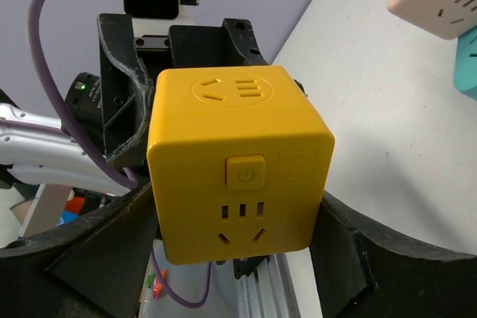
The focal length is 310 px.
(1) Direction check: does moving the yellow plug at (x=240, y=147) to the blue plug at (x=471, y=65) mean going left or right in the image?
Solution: right
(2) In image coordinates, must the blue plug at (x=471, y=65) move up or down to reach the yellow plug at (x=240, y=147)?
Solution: down
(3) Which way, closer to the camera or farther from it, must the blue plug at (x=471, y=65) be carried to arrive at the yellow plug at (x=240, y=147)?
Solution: closer
